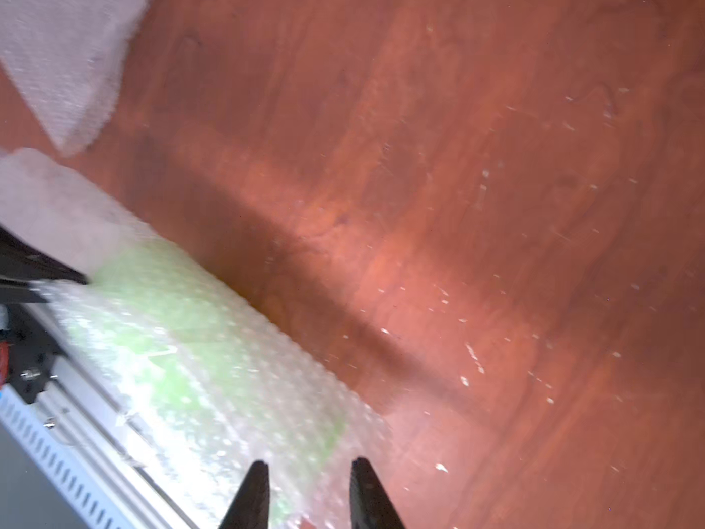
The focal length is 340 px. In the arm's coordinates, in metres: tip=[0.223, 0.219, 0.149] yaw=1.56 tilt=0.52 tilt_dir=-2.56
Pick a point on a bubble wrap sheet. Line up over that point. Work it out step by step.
Bubble wrap sheet: at (229, 399)
Spot straight below the gripper: (379, 362)
Gap right in the picture ≈ -0.062 m
Gap up in the picture ≈ -0.003 m
Picture right, in the arm's axes = (cos(yaw), sin(yaw)) = (cos(1.56), sin(1.56)) = (0.011, 1.000)
Picture up, in the arm's axes = (-sin(yaw), cos(yaw)) = (-1.000, 0.011)
Move = gap right × picture right + gap up × picture up = -0.062 × (0.011, 1.000) + (-0.003) × (-1.000, 0.011) = (0.002, -0.062) m
Goal = tip + move = (0.223, 0.219) + (0.002, -0.062) = (0.225, 0.157) m
Distance to move = √(0.002² + (-0.062)²) = 0.062 m
Already lined up (within 0.02 m)? 0.062 ≥ 0.02, so no
